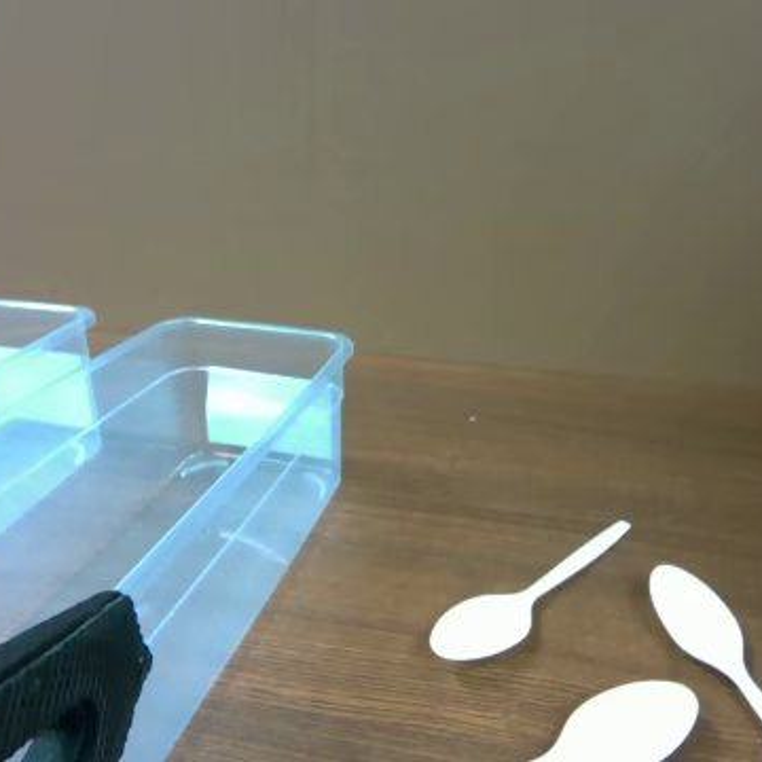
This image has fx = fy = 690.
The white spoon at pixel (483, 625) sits 10.2 inches from the gripper's fingertips.
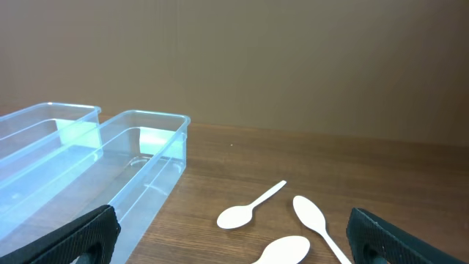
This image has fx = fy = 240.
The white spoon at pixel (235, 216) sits 10.2 inches from the gripper's fingertips.
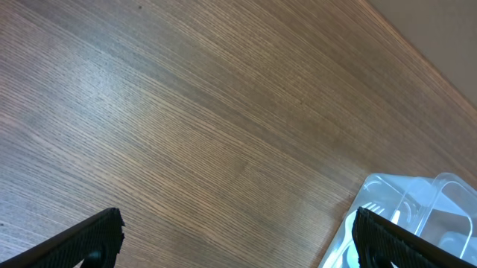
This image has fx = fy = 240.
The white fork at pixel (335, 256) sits 11.2 inches from the gripper's fingertips.
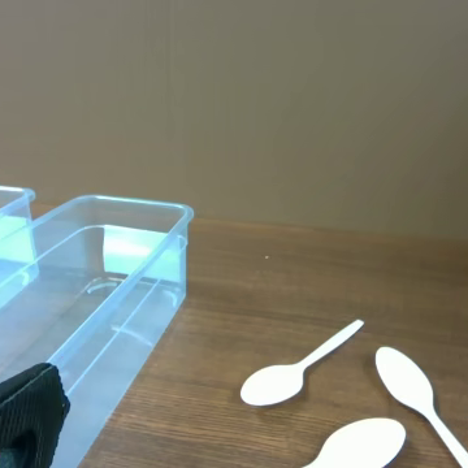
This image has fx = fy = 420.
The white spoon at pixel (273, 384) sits 10.2 inches from the gripper's fingertips.
